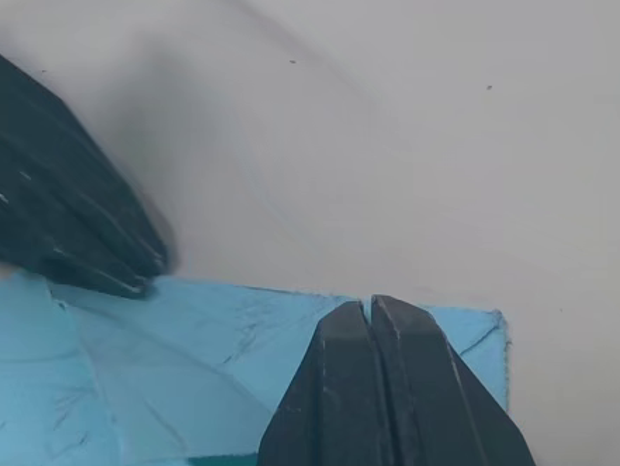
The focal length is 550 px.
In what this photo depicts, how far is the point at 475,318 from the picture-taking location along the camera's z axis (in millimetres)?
106

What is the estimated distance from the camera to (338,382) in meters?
0.067

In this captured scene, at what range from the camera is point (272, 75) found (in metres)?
0.163

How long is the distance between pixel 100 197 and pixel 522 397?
0.093 metres

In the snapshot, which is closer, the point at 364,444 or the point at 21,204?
the point at 364,444

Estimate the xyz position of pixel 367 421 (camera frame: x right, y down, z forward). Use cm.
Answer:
(0.7, 2.2, 6.2)

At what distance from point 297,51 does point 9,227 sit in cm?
9.9

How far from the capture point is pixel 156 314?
0.114 m

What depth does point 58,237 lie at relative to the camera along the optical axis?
0.108 m

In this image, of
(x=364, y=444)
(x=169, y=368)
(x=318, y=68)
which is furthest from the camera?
(x=318, y=68)

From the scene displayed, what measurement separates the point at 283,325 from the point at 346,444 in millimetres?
52

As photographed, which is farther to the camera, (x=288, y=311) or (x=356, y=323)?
(x=288, y=311)

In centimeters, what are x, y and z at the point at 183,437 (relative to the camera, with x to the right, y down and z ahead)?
(-1.9, 3.1, 8.4)

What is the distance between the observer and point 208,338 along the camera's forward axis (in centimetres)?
10.9

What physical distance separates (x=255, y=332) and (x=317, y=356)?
38mm

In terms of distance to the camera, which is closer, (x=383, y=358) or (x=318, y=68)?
(x=383, y=358)

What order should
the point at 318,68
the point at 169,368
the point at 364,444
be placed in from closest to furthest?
the point at 364,444 → the point at 169,368 → the point at 318,68

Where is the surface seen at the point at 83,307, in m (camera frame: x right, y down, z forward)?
(-0.048, 0.016, 0.116)

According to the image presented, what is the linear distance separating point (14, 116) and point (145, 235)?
0.035 meters

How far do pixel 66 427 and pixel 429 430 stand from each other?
2.71 inches

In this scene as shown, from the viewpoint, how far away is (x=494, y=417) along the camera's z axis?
0.066 m

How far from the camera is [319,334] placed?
0.078m

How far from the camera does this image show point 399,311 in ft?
0.268
